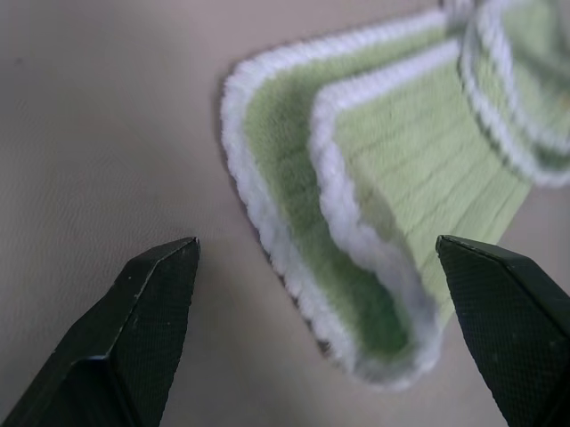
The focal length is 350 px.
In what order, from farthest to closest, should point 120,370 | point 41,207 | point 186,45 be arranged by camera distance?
point 186,45 → point 41,207 → point 120,370

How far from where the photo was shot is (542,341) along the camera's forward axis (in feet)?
0.200

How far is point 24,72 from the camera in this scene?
0.283 ft

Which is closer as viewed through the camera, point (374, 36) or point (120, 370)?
point (120, 370)

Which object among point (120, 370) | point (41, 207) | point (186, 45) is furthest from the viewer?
point (186, 45)

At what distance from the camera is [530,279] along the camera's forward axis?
0.068 m

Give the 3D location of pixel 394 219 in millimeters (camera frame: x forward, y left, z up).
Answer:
(122, -38, -2)

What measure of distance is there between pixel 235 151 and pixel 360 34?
0.085 m

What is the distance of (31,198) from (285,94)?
80 mm

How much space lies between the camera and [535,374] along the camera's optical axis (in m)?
0.063

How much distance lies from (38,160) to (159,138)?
3.0cm

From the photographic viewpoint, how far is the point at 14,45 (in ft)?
0.284

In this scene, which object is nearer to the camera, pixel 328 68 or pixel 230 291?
pixel 230 291

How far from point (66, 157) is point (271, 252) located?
0.061 meters

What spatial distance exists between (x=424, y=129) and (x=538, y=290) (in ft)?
0.322

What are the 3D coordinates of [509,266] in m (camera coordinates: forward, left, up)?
(0.071, -0.046, -0.011)

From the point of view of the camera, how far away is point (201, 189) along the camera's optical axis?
103mm

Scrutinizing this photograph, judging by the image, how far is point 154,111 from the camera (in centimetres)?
10.0

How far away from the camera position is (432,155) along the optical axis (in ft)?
0.484

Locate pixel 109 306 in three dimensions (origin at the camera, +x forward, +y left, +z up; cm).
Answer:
(6.3, 3.2, -1.7)

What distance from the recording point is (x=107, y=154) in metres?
0.092

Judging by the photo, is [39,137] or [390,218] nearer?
[39,137]

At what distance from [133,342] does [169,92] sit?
0.073 m
